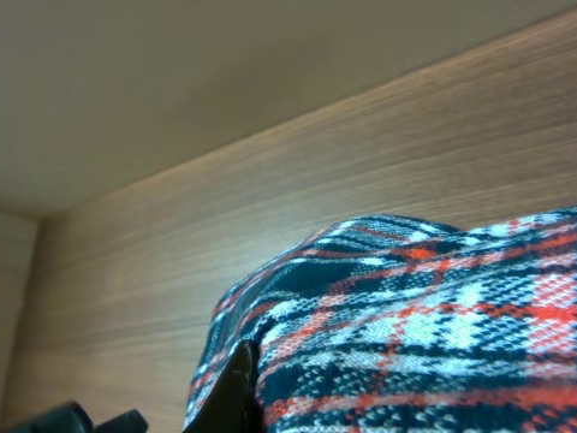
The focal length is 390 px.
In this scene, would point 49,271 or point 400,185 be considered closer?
point 400,185

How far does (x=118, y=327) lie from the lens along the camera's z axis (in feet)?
1.869

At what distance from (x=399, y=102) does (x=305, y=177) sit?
0.125 meters

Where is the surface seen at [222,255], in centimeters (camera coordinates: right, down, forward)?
(-8.2, 4.9, 48.3)

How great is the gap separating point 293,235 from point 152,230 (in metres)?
0.265

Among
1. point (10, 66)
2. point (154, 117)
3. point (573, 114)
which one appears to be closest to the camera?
point (573, 114)

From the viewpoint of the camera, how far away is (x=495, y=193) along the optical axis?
323mm

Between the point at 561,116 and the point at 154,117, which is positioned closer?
the point at 561,116

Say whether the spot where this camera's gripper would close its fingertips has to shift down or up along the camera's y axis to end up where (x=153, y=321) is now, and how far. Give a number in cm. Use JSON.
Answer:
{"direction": "down", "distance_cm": 11.0}

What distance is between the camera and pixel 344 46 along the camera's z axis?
14.06 inches

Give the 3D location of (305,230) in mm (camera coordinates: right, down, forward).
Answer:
(18, 15, 422)

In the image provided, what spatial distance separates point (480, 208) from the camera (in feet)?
1.072

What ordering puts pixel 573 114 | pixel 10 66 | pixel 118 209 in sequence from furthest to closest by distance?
pixel 118 209, pixel 10 66, pixel 573 114

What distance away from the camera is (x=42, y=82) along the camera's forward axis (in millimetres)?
393

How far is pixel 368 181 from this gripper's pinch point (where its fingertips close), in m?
0.318

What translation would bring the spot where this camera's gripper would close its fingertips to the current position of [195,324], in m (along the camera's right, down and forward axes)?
(-0.112, 0.099, 0.384)

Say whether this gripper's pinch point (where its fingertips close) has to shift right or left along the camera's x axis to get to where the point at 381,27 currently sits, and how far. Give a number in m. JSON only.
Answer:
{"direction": "right", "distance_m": 0.084}

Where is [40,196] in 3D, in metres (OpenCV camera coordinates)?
(-0.468, -0.037, 0.713)

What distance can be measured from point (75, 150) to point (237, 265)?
29.6 centimetres

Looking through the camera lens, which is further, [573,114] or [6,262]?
[6,262]

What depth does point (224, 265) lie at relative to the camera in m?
0.477

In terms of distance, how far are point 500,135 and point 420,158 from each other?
0.067 m

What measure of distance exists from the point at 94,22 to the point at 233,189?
0.242 metres

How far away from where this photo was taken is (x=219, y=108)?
17.69 inches

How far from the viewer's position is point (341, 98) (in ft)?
1.427

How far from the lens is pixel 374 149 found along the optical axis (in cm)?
39.8

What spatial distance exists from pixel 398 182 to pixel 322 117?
0.419ft
